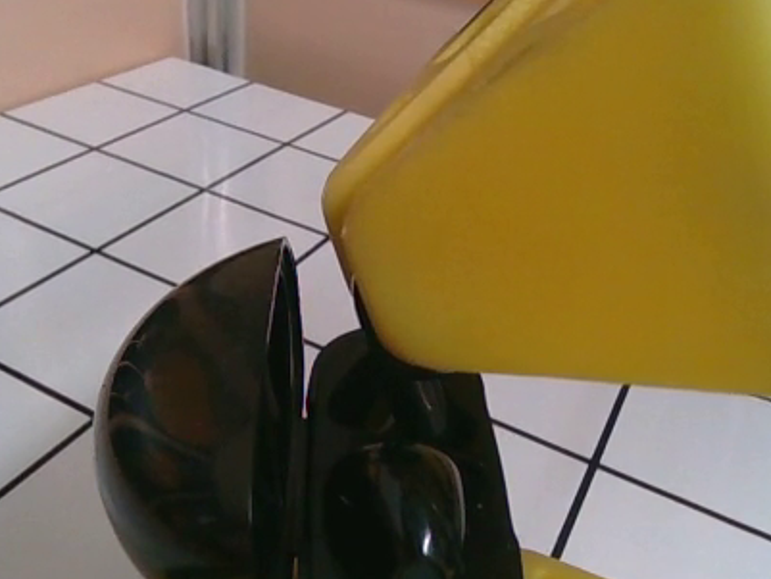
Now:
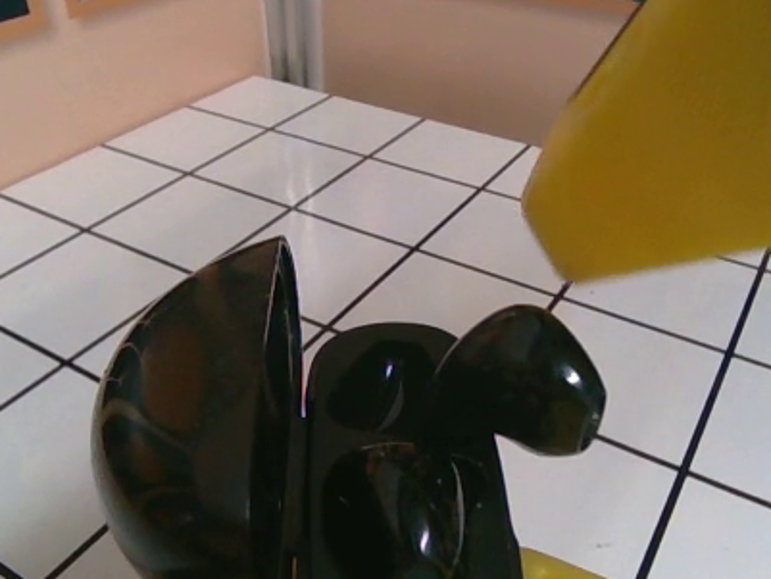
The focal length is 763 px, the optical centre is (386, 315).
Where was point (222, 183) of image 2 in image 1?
[131, 161]
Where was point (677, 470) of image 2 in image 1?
[588, 462]
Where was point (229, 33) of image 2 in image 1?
[146, 10]
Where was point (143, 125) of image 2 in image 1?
[47, 97]
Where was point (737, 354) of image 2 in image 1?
hidden
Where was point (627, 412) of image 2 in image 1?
[540, 405]
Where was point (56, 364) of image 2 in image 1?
out of view
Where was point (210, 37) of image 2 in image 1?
[125, 11]
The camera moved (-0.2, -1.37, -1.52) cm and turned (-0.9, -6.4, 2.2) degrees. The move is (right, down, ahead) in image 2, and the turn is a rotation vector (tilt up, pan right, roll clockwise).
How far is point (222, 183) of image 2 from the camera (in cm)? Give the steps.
Match in image 1: (131, 161)
Lens distortion: small
Corrected for the turn = (131, 161) rotated by (0.9, 6.4, -2.2) degrees = (216, 161)
Disparity in y = 161 − 183 = -22 px
Pixels from centre = 161 − 315 = -154 px
Depth = (focal length × move down − pixels from centre × move ahead) ÷ disparity = (763 × (-1.37) − (-154) × (-1.52)) ÷ (-22) = (-1045.31 − 234.08) ÷ (-22) = -1279.39 ÷ (-22) = 58.2 cm
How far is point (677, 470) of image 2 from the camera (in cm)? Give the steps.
Match in image 1: (588, 462)
Lens distortion: small
Corrected for the turn = (588, 462) rotated by (0.9, 6.4, -2.2) degrees = (687, 445)
Disparity in y = 445 − 470 = -25 px
Pixels from centre = 445 − 315 = 130 px
Depth = (focal length × move down − pixels from centre × move ahead) ÷ disparity = (763 × (-1.37) − 130 × (-1.52)) ÷ (-25) = (-1045.31 − (-197.6)) ÷ (-25) = -847.71 ÷ (-25) = 33.9 cm
